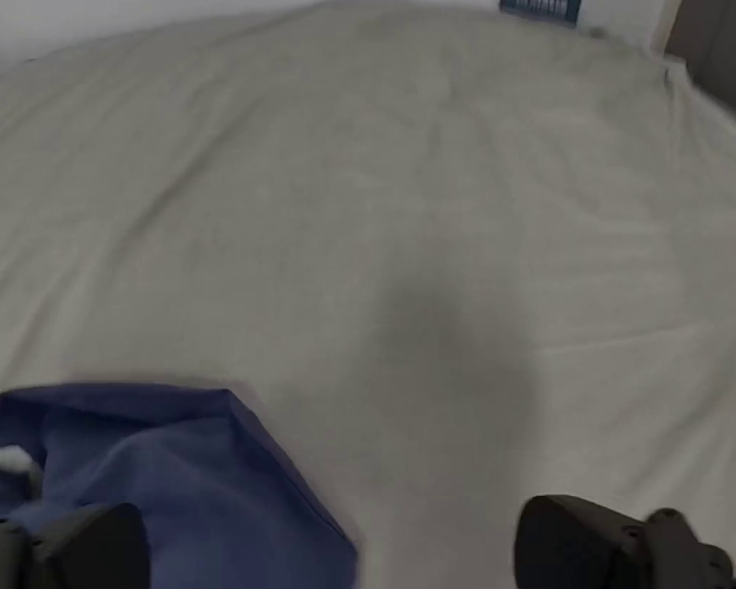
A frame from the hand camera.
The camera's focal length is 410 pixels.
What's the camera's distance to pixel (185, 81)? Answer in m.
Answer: approx. 0.432 meters
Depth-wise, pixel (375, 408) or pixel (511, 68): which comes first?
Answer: pixel (375, 408)
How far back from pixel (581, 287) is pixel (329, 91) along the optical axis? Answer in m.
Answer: approx. 0.138 meters
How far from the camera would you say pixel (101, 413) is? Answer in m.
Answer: approx. 0.188 meters
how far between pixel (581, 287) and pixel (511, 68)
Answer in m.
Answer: approx. 0.338 meters
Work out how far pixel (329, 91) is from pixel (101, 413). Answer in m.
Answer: approx. 0.365 meters
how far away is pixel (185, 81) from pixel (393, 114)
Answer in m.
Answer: approx. 0.275 meters
